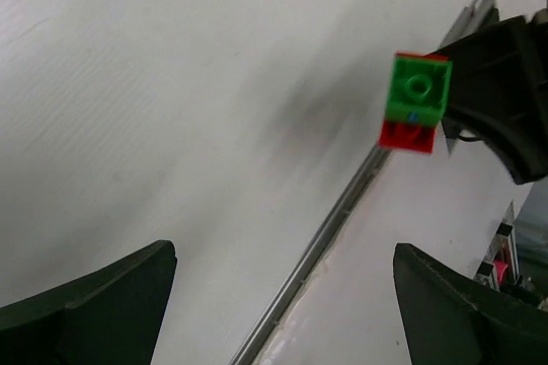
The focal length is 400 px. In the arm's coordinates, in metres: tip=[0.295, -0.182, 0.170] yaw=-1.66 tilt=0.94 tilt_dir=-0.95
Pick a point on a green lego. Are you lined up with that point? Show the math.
Green lego: pixel (417, 98)
Where the gripper would land if lowered vertically: (112, 177)
Error right in the image ≈ 0.120 m
Error up in the image ≈ 0.049 m
Image right, in the arm's axes = (cos(yaw), sin(yaw)) = (cos(-1.66), sin(-1.66)) = (-0.089, -0.996)
Image up, in the arm's axes = (-sin(yaw), cos(yaw)) = (0.996, -0.089)
Move = error right * image right + error up * image up = 0.120 * (-0.089, -0.996) + 0.049 * (0.996, -0.089) = (0.038, -0.124) m
Goal = tip + move = (0.295, -0.182) + (0.038, -0.124) = (0.333, -0.306) m
Distance to move = sqrt(0.038^2 + (-0.124)^2) = 0.130 m
Lined up (within 0.02 m)? 0.130 >= 0.02, so no
